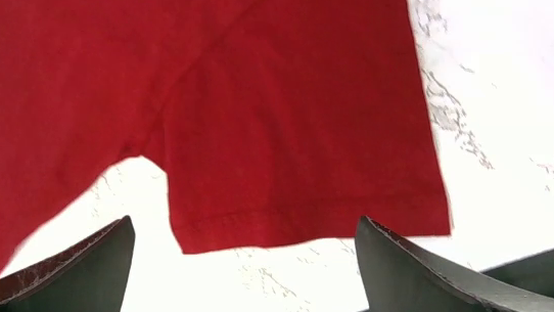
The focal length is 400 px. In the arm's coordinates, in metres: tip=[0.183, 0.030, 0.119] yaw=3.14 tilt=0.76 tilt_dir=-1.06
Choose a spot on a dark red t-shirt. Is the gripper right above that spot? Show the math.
Dark red t-shirt: pixel (240, 55)
Going straight down, the gripper lands at: (320, 170)
Gap right in the picture ~ -0.052 m
Gap up in the picture ~ 0.070 m
Picture right, in the arm's axes = (cos(yaw), sin(yaw)) = (cos(3.14), sin(3.14)) = (-1.000, 0.002)
Picture up, in the arm's axes = (-sin(yaw), cos(yaw)) = (-0.002, -1.000)
Move = gap right * picture right + gap up * picture up = -0.052 * (-1.000, 0.002) + 0.070 * (-0.002, -1.000) = (0.052, -0.070) m
Goal = tip + move = (0.183, 0.030) + (0.052, -0.070) = (0.235, -0.040) m
Length of the move = sqrt(0.052**2 + (-0.070)**2) = 0.087 m
Lined up (within 0.02 m)? 0.087 >= 0.02, so no
